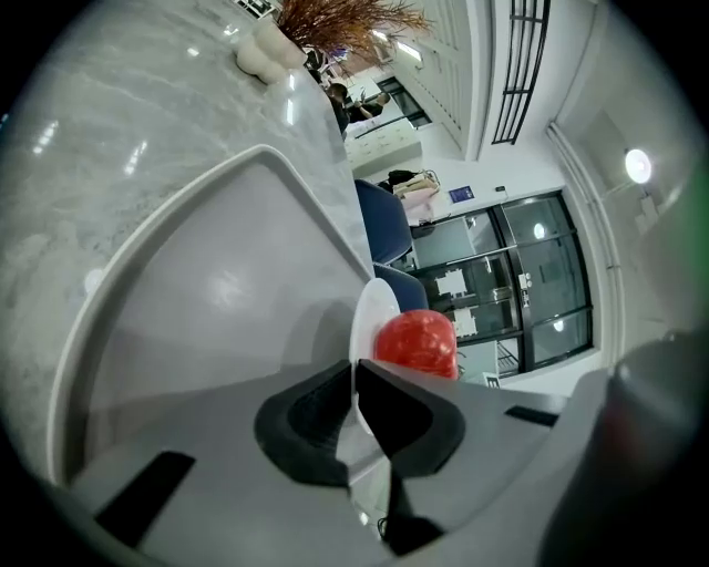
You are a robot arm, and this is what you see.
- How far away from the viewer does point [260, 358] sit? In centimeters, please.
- ~9.9 cm.
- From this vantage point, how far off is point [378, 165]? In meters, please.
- ~3.197 m.
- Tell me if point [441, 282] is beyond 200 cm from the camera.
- Yes.
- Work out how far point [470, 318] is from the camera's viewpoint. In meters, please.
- ~2.829 m.
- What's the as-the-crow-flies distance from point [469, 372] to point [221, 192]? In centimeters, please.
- ~412.9 cm.
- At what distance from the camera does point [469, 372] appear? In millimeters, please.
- ~2766 mm.
